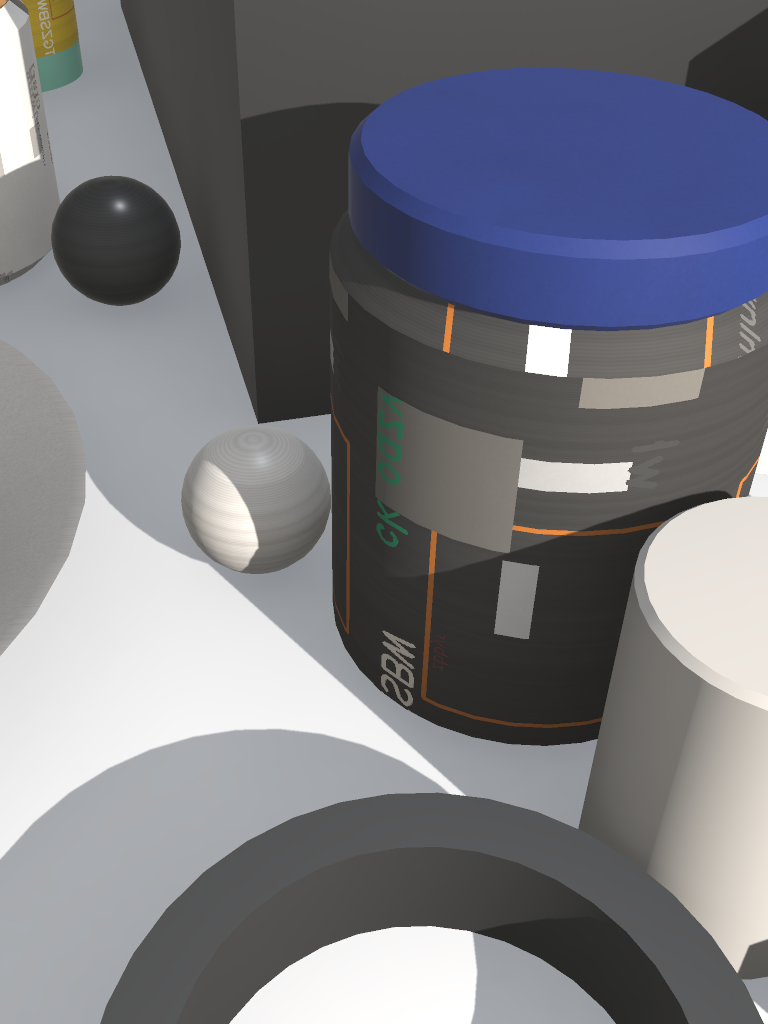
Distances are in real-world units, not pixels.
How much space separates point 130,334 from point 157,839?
0.611 feet

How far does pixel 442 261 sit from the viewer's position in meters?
0.173

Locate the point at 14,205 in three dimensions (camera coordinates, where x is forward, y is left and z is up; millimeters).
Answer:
(363, 117, 97)

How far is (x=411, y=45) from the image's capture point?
0.267 meters

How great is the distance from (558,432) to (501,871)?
0.073 meters

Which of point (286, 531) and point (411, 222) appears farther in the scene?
point (286, 531)

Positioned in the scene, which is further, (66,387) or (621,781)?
(66,387)

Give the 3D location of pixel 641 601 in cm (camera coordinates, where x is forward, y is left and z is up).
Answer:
(17.1, -3.8, -1.3)

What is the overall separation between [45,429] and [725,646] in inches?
7.12

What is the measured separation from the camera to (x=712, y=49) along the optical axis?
11.32 inches

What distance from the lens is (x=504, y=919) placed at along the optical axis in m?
0.198

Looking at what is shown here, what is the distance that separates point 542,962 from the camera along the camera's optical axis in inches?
7.83

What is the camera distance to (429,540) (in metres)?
0.203

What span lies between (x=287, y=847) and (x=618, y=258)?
10.6 cm

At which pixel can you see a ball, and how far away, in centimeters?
(256, 499), 25.1 centimeters

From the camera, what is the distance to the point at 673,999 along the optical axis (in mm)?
170

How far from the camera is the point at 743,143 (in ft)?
0.635

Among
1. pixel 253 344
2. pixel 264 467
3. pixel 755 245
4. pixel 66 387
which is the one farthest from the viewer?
pixel 66 387
